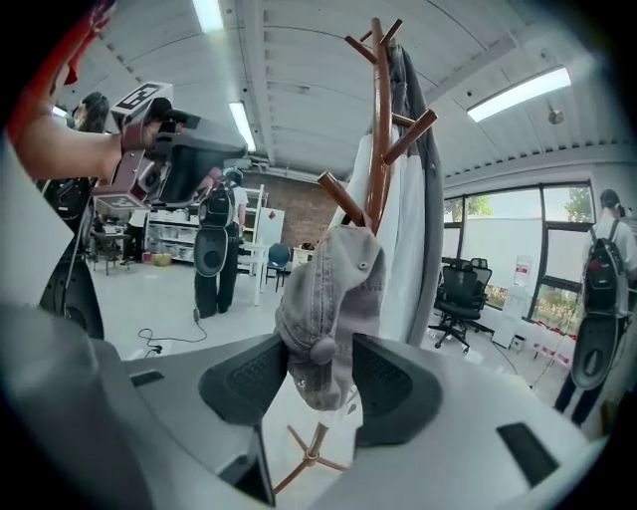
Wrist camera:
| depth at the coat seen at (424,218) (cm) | 24 |
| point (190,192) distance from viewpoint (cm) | 14 |
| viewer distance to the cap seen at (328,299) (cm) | 9 |
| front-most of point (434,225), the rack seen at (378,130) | rack seen at (378,130) |
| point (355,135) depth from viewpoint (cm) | 221 |
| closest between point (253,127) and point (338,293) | point (338,293) |
